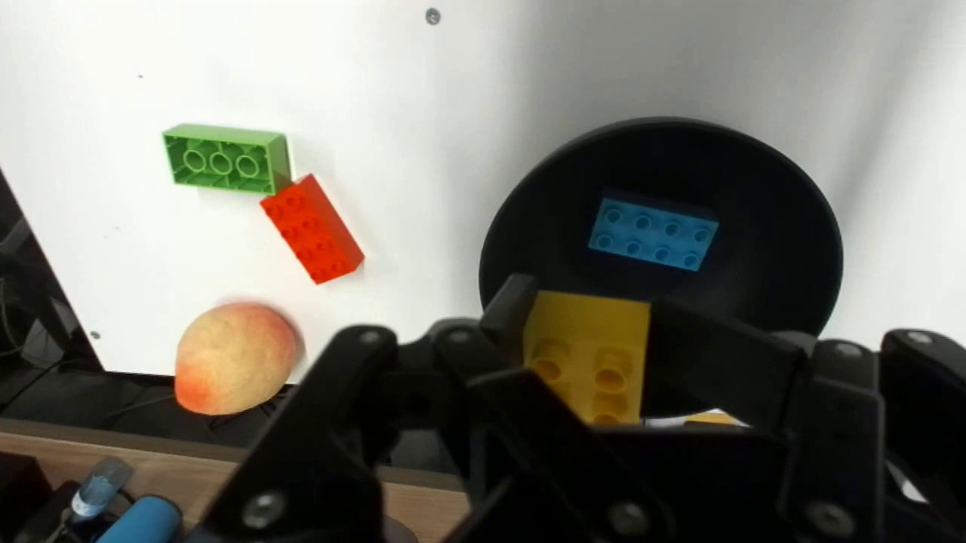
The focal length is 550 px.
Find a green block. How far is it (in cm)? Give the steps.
Location: (227, 160)
Endpoints: (166, 153), (289, 165)
Span in the image = √((289 − 166)² + (165 − 153)²) = 124 px
Physical span ≈ 7.1 cm
Depth = focal length × physical span ÷ span in the image = 550 × 7.1 ÷ 124 = 31.5 cm
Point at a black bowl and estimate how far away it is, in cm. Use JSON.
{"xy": [521, 225], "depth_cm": 30.4}
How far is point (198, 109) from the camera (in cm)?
33.6
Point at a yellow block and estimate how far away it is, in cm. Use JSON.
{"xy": [592, 354], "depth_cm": 14.4}
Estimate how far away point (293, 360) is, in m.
0.407
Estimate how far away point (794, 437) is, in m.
0.084
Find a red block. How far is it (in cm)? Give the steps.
Location: (315, 230)
Endpoints: (285, 188), (342, 276)
Span in the image = √((342 − 285)² + (276 − 188)²) = 105 px
Physical span ≈ 6.4 cm
Depth = focal length × physical span ÷ span in the image = 550 × 6.4 ÷ 105 = 33.5 cm
